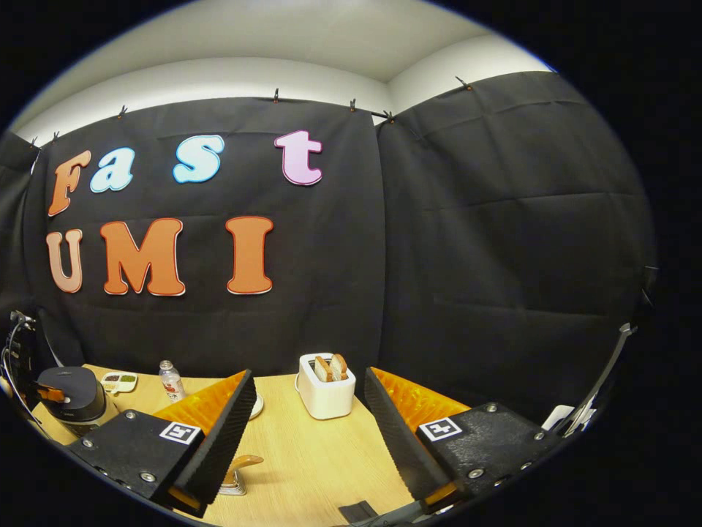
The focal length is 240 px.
- Quick one: the toaster @ (x=327, y=386) or the surface at (x=431, y=396), which is farther out from the camera? Reply in plain English.
- The toaster @ (x=327, y=386), by depth.
- What is the distance between the camera and the surface at (x=235, y=235)? (in mm) Reply in plain English.
- About 735 mm.
- I'd like the distance from the camera to the surface at (x=210, y=354). (in mm) Reply in plain English.
- 708 mm, roughly.
- What's the distance from my viewpoint to the surface at (x=401, y=205)? (in mm) Reply in plain English.
- Estimated at 930 mm.
- Using depth, how far is the toaster @ (x=327, y=386) from the surface at (x=235, y=235)? (in mm) Reply in plain English.
- My estimate is 622 mm.
